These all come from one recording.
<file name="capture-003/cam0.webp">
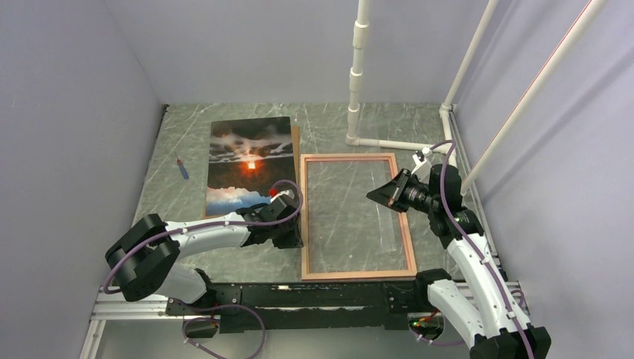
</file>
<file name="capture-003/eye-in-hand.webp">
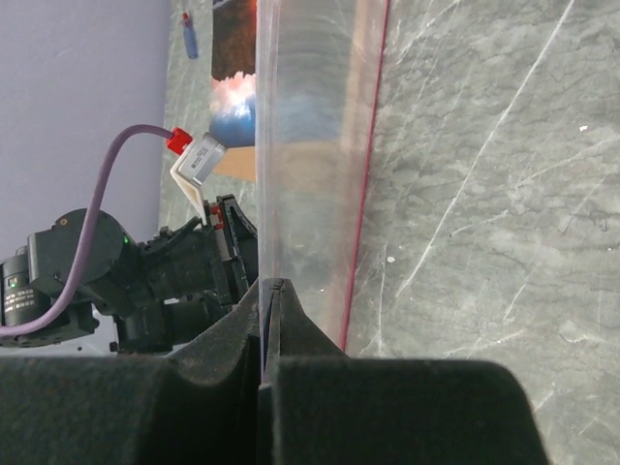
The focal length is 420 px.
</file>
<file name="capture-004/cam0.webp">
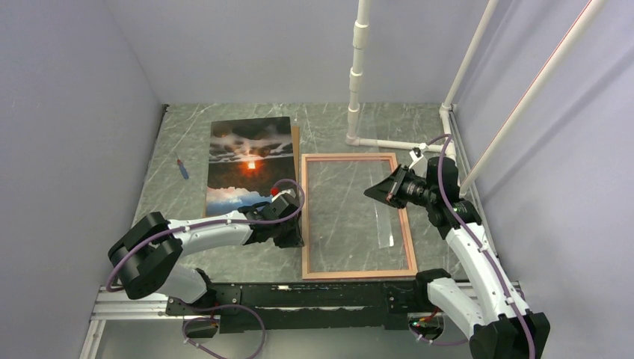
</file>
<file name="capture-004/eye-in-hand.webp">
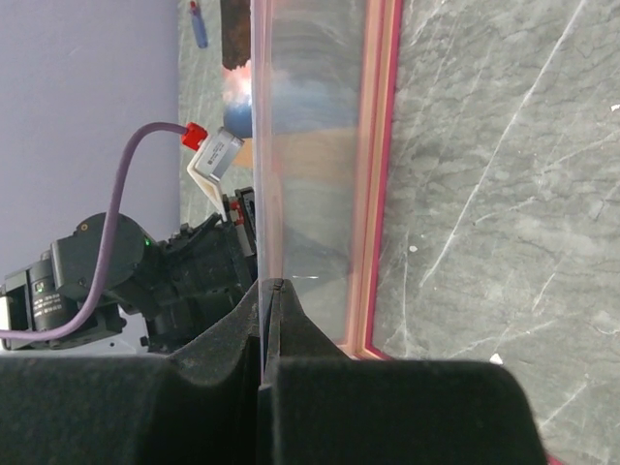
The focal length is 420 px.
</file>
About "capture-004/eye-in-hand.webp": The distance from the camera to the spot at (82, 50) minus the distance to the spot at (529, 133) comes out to 16.6 inches.
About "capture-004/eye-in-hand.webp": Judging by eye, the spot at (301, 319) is 3.9 inches from the camera.
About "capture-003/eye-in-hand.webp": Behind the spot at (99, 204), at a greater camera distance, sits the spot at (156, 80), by 19.9 inches.
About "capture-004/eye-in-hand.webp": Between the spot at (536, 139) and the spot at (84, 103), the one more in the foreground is the spot at (536, 139).
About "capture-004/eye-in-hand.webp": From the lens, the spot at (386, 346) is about 15.9 inches away.
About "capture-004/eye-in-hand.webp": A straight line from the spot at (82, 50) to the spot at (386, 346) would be 27.4 inches long.
